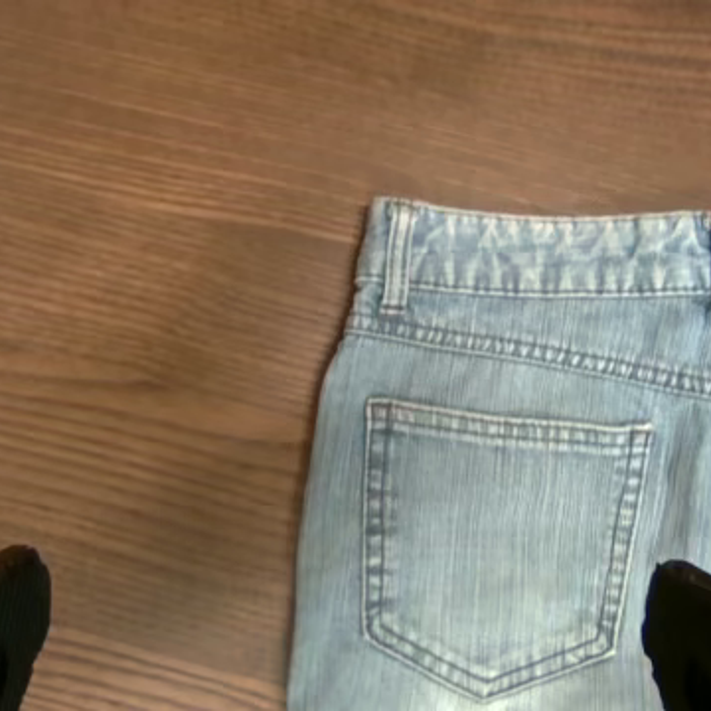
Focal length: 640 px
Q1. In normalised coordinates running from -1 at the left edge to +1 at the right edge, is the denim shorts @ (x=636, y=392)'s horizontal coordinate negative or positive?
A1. Positive

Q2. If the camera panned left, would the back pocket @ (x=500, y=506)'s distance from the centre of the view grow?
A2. Yes

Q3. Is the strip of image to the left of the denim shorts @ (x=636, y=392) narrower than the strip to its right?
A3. No

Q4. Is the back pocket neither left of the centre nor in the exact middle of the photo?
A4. Yes

